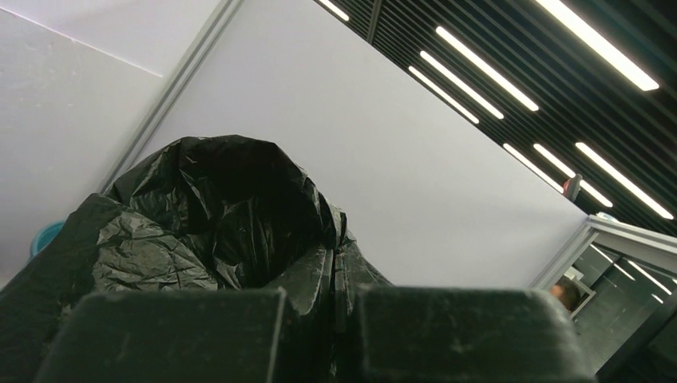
> What's the camera depth reading for the spot at (197, 17) in meters?
Depth: 0.743 m.
> Quick one: depth of the spot at (155, 247) in meters?
Close to 0.133 m.
> What is the depth value of the spot at (253, 190) in meters?
The camera is 0.143 m from the spot at (253, 190).
